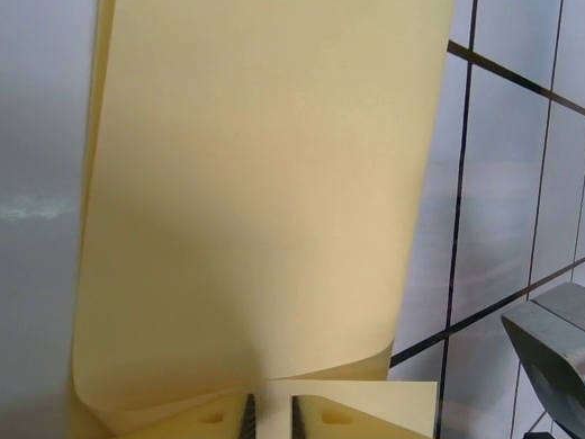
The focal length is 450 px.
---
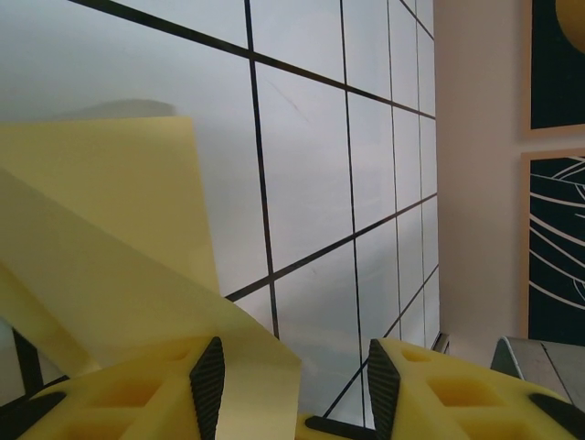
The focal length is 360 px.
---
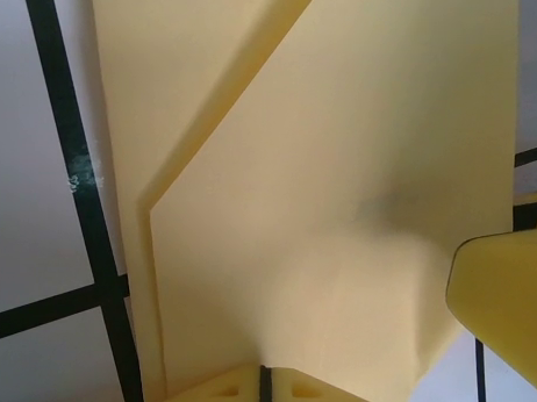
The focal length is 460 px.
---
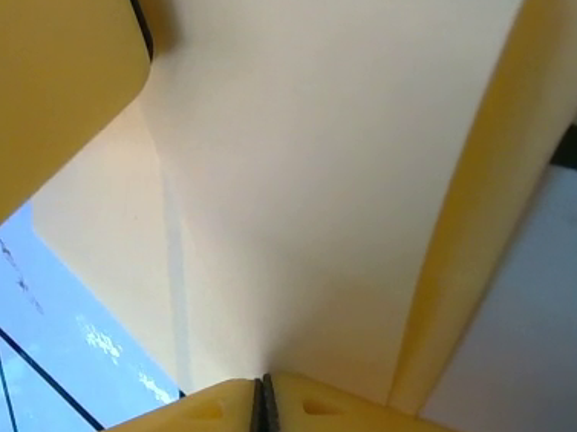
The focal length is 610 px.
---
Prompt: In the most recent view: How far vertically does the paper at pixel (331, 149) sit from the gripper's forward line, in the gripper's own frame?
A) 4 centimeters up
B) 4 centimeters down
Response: A

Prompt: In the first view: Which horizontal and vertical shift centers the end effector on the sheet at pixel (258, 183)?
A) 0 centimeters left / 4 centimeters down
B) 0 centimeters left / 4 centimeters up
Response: B

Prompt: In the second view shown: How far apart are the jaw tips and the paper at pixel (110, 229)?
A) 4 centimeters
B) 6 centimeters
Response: B

